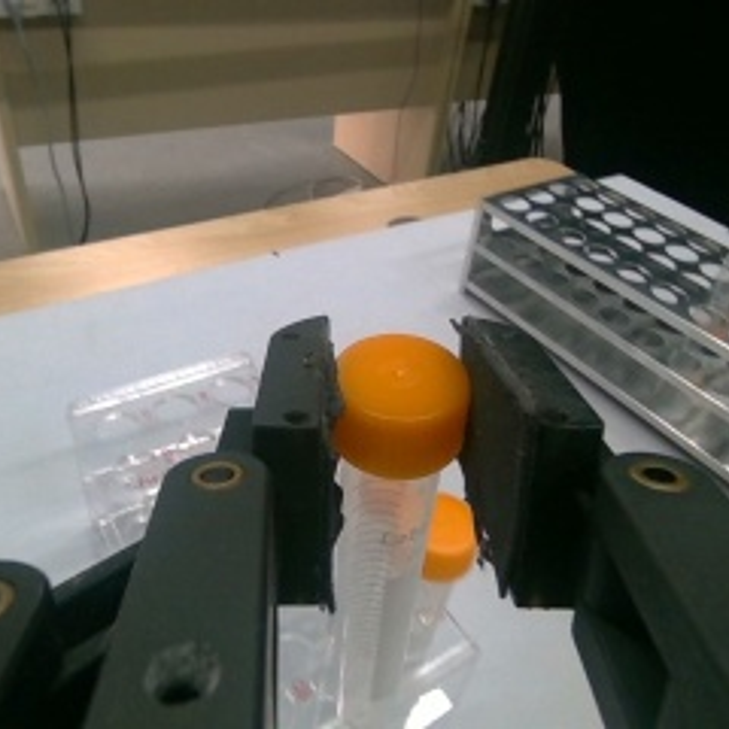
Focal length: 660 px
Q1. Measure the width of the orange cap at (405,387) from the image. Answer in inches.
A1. Roughly 0.7 inches.

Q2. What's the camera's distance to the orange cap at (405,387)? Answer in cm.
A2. I'd say 9.8 centimeters.

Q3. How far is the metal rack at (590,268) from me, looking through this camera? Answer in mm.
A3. Maybe 374 millimeters.

